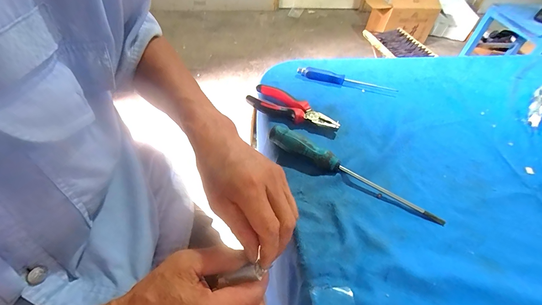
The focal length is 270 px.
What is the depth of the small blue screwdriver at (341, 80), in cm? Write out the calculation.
Opposite edges: (297, 70), (397, 91)
Physical size across the view ≈ 20.0 cm
Size in pixels = √((397 − 297)² + (91 − 70)²) = 102 px
Depth = focal length × physical size ÷ size in pixels = 270 × 20.0 ÷ 102 = 52.9 cm
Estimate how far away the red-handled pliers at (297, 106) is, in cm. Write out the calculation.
Opposite edges: (246, 96), (339, 128)
Physical size across the view ≈ 16.5 cm
Size in pixels = √((339 − 246)² + (128 − 96)²) = 98 px
Depth = focal length × physical size ÷ size in pixels = 270 × 16.5 ÷ 98 = 45.5 cm
